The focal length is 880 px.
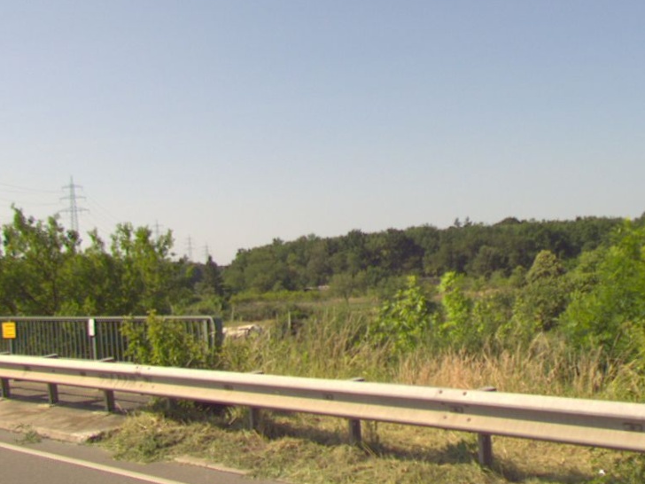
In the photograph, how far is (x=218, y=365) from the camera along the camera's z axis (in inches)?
399

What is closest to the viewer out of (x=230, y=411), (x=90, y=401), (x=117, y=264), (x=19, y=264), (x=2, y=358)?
(x=230, y=411)

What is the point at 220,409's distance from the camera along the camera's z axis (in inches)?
392

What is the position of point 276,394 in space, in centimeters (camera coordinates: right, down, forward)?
(-40, 130, 772)

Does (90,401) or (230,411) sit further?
(90,401)

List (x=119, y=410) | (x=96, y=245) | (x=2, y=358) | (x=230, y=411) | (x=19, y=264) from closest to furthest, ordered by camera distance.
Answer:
(x=230, y=411)
(x=119, y=410)
(x=2, y=358)
(x=19, y=264)
(x=96, y=245)

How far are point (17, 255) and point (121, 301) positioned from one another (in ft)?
12.9

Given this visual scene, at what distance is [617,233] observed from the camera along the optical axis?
12.3m

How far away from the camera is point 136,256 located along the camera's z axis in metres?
32.6

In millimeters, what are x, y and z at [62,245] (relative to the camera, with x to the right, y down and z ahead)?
(-8962, 138, 30906)

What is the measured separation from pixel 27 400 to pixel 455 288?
6805 mm

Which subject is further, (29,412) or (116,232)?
(116,232)

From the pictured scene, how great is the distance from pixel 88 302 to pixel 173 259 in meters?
3.83

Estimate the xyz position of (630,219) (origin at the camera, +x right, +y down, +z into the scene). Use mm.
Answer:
(4300, -305, 12230)

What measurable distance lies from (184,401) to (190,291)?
25.2 meters

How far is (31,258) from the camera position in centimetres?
2932

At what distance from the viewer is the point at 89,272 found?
3099 centimetres

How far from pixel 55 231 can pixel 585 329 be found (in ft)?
71.7

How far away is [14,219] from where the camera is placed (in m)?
29.4

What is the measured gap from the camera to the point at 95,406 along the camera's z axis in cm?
1095

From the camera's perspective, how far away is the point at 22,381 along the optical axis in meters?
11.1

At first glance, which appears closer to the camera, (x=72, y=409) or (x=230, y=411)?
(x=230, y=411)

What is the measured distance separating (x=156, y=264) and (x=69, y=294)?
10.8ft
